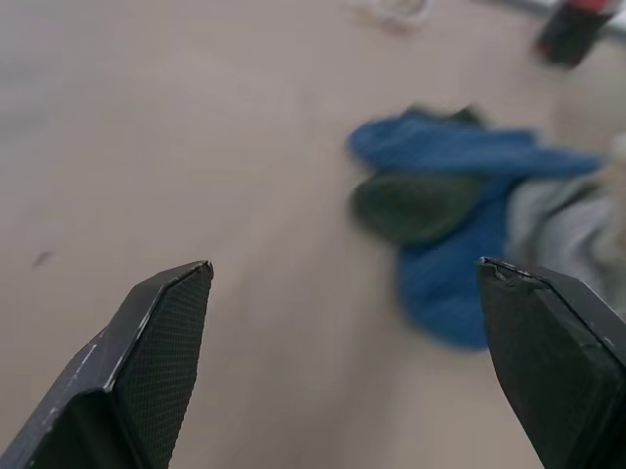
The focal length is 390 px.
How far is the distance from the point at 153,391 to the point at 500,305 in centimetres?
7.4

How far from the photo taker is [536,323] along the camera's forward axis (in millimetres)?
72

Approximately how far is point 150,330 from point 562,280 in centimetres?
7.7

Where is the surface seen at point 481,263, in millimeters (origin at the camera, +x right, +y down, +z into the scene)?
(44, 7, 97)

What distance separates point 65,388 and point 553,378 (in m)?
0.08

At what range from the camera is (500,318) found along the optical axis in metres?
0.09

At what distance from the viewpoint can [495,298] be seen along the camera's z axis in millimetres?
90

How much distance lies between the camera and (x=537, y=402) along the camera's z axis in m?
0.07

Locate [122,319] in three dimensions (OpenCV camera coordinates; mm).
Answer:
(-33, 15, 67)

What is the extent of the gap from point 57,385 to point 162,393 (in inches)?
0.68

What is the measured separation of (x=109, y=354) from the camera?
2.39 inches

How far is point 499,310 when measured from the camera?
0.09 meters

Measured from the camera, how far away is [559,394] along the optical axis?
0.07 m

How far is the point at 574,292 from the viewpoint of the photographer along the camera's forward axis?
7.1cm

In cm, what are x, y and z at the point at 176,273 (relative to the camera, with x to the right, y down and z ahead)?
(-2.9, 0.9, 8.4)

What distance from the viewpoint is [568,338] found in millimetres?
63

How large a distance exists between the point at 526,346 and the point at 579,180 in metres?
0.23
